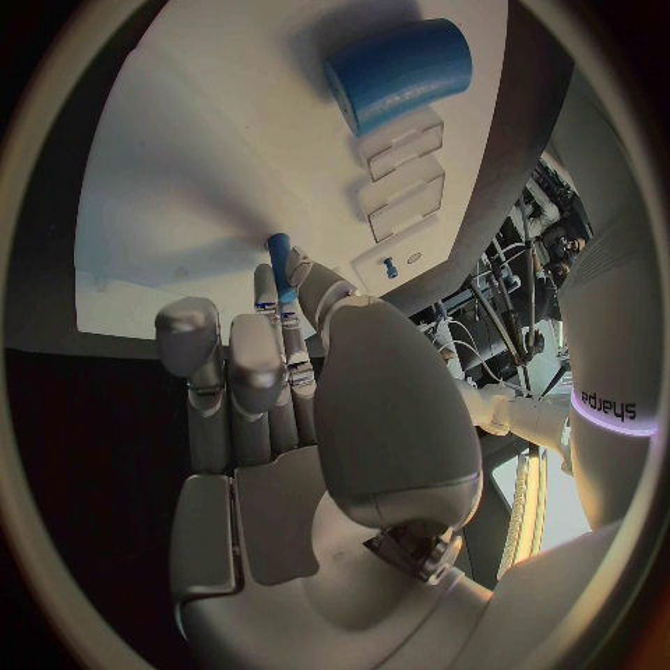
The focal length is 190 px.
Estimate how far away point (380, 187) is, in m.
0.109
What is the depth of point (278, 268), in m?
0.119
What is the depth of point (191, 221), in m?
0.090
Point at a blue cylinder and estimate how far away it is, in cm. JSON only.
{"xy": [278, 244], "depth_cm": 12.4}
